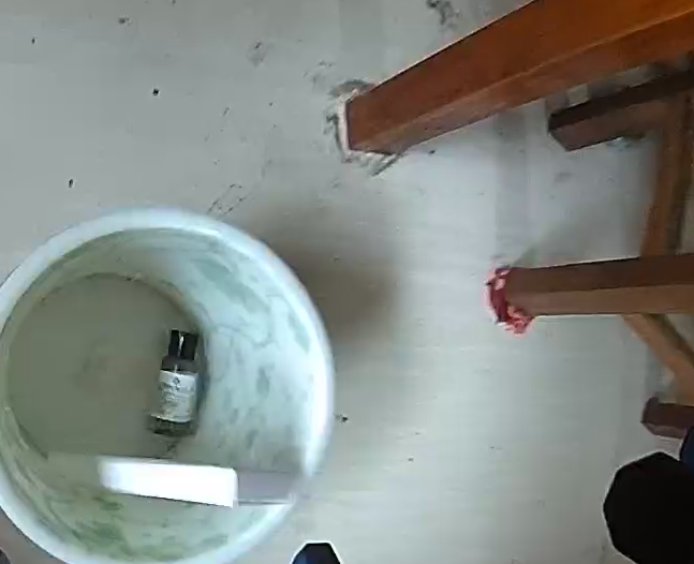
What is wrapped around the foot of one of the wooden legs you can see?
A piece of red patterned material is around the foot of one wooden leg.

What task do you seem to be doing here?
I seem to be putting items into a bucket or taking them out of it.

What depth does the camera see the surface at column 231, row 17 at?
around 0.520 m

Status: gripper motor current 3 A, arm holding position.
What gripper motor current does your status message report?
3 A

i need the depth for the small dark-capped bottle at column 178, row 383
around 0.436 m

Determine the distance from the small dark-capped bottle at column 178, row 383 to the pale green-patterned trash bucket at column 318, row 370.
around 0.143 m

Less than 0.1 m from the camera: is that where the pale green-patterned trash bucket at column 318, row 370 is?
nope

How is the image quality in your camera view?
Somewhat soft and grainy, with dim, uneven light

